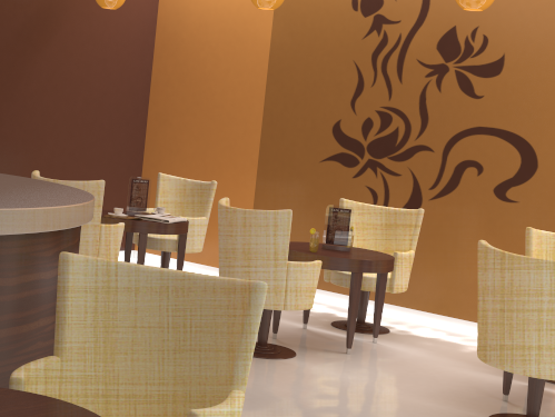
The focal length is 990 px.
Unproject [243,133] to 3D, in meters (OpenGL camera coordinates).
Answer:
(-0.34, 0.74, -9.77)

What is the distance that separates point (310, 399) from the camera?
5.69m

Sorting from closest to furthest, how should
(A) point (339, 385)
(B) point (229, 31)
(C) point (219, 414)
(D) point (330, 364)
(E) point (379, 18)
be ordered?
1. (C) point (219, 414)
2. (A) point (339, 385)
3. (D) point (330, 364)
4. (E) point (379, 18)
5. (B) point (229, 31)

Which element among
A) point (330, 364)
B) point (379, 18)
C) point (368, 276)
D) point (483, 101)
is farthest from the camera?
point (379, 18)

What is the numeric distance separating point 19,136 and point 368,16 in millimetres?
3391

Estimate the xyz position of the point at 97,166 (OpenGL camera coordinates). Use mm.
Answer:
(-1837, 431, -9964)

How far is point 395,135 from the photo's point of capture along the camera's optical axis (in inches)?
347

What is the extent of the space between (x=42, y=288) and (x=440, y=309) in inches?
202

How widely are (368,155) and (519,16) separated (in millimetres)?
1782

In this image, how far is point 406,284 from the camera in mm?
7943

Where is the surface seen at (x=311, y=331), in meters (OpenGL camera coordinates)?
(0.26, -0.95, -7.69)

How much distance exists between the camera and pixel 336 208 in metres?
7.37

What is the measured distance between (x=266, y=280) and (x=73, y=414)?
3829mm

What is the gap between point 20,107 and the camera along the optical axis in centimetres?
898

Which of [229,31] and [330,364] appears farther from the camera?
[229,31]

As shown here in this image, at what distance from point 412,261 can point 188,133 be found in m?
3.21

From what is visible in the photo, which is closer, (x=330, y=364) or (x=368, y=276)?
(x=330, y=364)

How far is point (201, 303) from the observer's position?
331 cm

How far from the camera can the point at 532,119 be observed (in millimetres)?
8103

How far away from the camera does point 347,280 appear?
25.7 ft

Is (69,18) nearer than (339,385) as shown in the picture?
No

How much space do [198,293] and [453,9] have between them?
5.82 m

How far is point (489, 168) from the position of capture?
8.31 m
